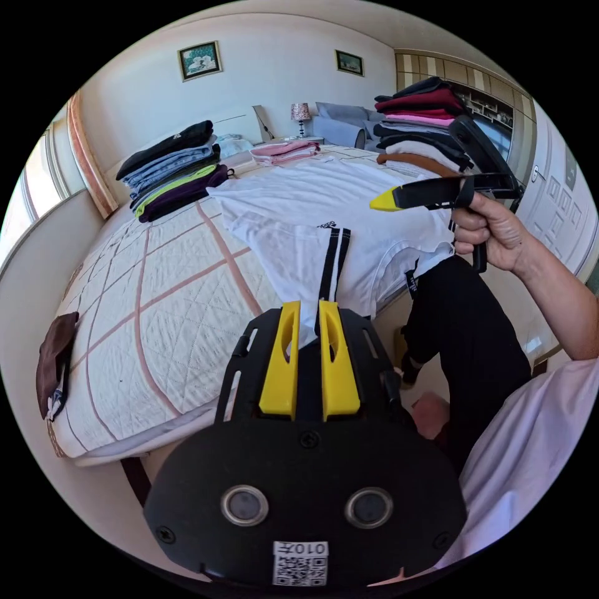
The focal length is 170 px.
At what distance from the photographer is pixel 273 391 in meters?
0.067

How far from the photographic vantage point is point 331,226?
1.033ft

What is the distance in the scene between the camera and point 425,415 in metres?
0.343

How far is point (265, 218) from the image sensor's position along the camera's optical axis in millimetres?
347

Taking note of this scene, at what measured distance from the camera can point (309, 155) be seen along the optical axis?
707 mm

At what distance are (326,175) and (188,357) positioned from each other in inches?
25.68

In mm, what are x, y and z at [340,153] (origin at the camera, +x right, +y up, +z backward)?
(225, 863, -755)

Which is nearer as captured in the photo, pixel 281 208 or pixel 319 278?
pixel 319 278

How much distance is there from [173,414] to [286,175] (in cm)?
75.9

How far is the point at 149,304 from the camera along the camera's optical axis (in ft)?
0.802

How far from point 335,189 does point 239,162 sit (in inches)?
36.43

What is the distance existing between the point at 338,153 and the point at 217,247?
94.6 centimetres

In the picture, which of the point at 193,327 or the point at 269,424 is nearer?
the point at 269,424

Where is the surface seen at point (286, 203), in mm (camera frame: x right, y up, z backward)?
(-36, 248, -380)

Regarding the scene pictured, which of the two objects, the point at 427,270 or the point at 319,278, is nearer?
the point at 319,278

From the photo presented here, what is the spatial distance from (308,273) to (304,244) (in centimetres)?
6.3

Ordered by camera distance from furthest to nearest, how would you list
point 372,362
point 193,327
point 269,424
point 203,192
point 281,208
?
point 203,192, point 281,208, point 193,327, point 372,362, point 269,424

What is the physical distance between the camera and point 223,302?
0.243 m

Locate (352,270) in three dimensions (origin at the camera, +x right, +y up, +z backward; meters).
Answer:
(0.087, 0.060, -0.287)

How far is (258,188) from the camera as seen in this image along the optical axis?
0.477 meters

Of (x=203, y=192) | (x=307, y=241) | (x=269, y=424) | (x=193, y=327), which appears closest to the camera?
(x=269, y=424)

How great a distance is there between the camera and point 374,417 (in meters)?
0.056

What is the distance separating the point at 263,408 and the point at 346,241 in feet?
0.968
